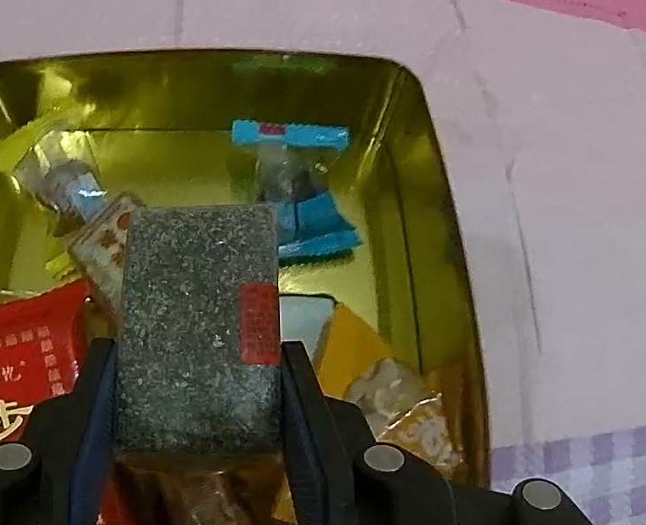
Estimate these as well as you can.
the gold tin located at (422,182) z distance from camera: 193 millimeters
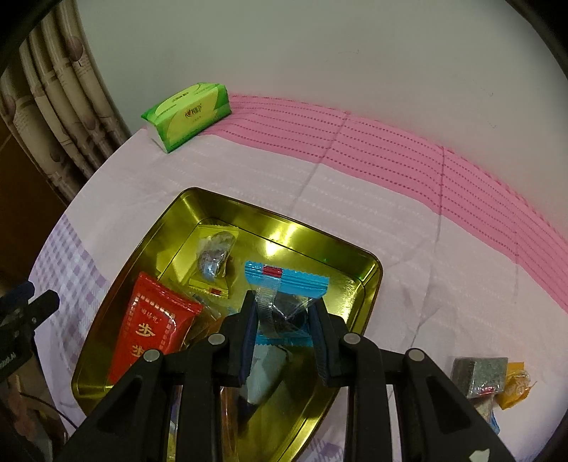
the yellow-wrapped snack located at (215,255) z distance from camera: 175 millimeters
